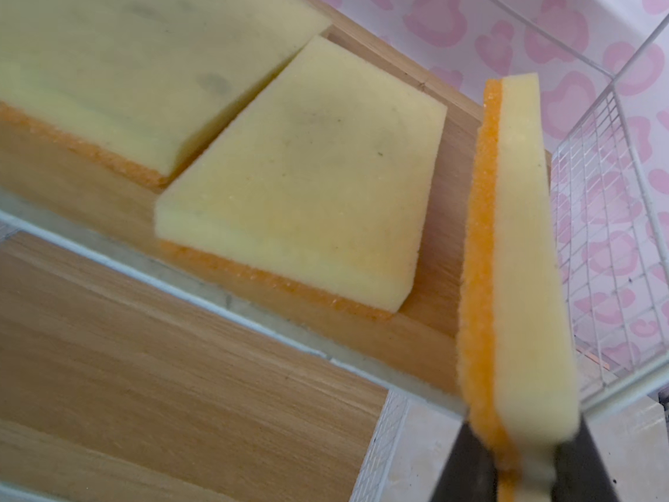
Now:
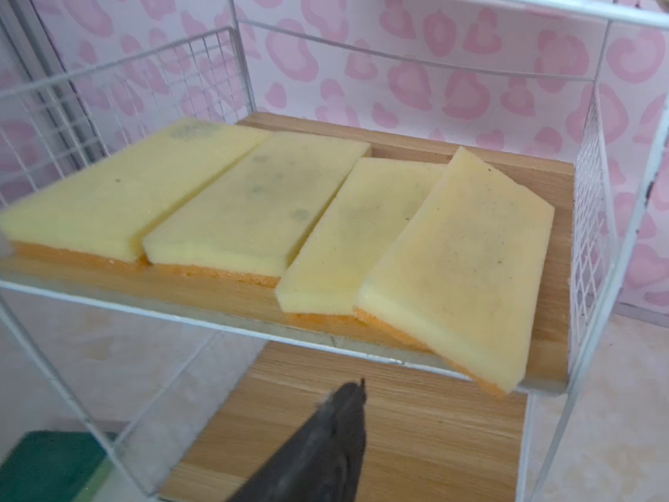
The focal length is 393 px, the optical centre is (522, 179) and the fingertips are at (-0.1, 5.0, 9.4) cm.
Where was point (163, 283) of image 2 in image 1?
out of view
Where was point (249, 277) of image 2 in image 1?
[93, 151]
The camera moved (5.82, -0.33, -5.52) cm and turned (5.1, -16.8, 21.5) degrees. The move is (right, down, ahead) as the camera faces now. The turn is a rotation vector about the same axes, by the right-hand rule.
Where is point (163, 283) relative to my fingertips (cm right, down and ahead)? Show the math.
In image 1: out of view, so can't triangulate
Depth ≈ 19.7 cm
Right of the camera ≈ -18.0 cm
Down from the camera ≈ 4.9 cm
From the fingertips = (right, down, depth) - fingertips = (-18.0, 4.9, 19.7) - (-0.1, 5.0, 9.4) = (-17.9, -0.1, 10.3) cm
Between the fingers? no
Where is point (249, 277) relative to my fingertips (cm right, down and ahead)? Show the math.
In image 1: (93, 151)
Lens distortion: small
Without the rotation = (93, 151) rotated by (-5.1, 16.8, -21.5) degrees = (304, 296)
Parallax in x = 304 - 249 = 55 px
Pixels from centre = 304 - 522 = -218 px
Depth = (focal length * move right - pixels from centre * move ahead) / parallax = (393 * 5.82 - (-218) * (-5.52)) / 55 = (2287.26 - 1203.36) / 55 = 1083.9 / 55 = 19.7 cm
Right of the camera ≈ -13.7 cm
Down from the camera ≈ 4.6 cm
From the fingertips = (right, down, depth) - fingertips = (-13.7, 4.6, 19.7) - (-0.1, 5.0, 9.4) = (-13.6, -0.4, 10.3) cm
Between the fingers? no
